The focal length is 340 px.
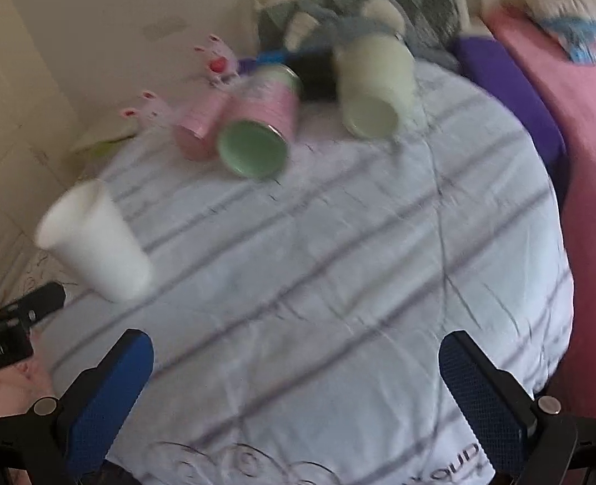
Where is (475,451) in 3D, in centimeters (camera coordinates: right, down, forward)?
(10.2, 12.1, 15.2)

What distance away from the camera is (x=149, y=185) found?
0.374 metres

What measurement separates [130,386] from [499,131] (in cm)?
33.2

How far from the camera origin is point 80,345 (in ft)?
0.796

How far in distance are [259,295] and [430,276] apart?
0.112 meters

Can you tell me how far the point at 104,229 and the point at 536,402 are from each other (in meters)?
0.256

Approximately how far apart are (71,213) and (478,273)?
0.308 meters

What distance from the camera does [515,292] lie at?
177 millimetres

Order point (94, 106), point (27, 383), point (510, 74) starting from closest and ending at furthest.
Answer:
point (27, 383) → point (510, 74) → point (94, 106)

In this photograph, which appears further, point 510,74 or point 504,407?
point 510,74

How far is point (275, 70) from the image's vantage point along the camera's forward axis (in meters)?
0.344

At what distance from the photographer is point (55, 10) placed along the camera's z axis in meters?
1.164

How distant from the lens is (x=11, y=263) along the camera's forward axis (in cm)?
139.0

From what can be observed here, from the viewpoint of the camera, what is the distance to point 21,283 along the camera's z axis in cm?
111.8

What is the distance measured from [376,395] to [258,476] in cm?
8.0

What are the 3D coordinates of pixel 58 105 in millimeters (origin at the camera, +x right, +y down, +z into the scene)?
(-1461, -828, 1599)

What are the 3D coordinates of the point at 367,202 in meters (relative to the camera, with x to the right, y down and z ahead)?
(0.052, -0.030, 0.254)

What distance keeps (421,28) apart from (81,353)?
1.081 meters

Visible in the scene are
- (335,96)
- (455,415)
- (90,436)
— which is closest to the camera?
(90,436)

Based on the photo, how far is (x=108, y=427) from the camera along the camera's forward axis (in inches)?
2.83

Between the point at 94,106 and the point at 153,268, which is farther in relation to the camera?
the point at 94,106

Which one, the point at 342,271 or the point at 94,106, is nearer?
the point at 342,271

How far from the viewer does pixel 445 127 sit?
0.951 ft
